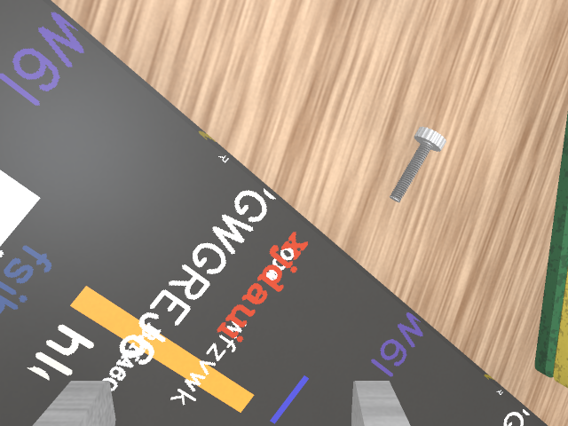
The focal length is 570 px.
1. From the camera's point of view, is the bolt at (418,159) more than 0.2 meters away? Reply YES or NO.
NO
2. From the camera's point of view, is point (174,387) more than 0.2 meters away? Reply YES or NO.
NO
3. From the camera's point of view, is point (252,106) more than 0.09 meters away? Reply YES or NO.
YES
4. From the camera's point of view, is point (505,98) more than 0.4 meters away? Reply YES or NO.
NO
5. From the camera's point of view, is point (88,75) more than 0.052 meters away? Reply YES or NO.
YES
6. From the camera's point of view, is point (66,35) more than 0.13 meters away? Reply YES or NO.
NO
